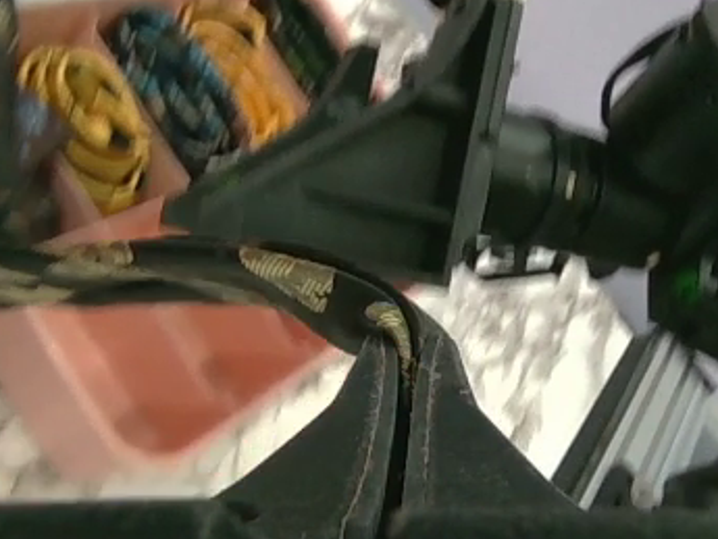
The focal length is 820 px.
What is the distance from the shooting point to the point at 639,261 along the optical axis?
34.8 centimetres

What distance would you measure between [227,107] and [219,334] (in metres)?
0.134

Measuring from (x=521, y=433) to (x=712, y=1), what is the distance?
0.427 m

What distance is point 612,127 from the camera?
12.68 inches

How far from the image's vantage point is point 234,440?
1.613 feet

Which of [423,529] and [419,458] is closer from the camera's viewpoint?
[423,529]

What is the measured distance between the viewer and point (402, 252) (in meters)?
0.270

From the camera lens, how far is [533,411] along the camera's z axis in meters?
0.670

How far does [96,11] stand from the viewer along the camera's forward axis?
45.4 cm

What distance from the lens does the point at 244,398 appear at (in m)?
0.419

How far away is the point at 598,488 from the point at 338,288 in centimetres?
57.7

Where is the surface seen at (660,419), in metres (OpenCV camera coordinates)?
(0.299, 0.149, 0.782)

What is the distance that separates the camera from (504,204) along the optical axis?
31.4cm

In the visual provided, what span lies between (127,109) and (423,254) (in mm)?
242

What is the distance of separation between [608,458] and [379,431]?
2.190ft

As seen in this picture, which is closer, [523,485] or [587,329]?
[523,485]

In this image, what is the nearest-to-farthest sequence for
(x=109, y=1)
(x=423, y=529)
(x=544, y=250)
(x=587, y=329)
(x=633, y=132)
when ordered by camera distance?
(x=423, y=529) → (x=633, y=132) → (x=544, y=250) → (x=109, y=1) → (x=587, y=329)

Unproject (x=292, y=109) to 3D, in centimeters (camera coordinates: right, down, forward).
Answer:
(-4.3, -10.6, 54.3)

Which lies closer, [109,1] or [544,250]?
[544,250]

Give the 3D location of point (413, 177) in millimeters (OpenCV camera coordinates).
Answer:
(18, -30, 269)

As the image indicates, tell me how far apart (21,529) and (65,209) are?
40.1 cm

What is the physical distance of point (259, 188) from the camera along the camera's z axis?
0.256 metres

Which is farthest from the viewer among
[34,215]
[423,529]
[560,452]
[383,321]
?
[560,452]
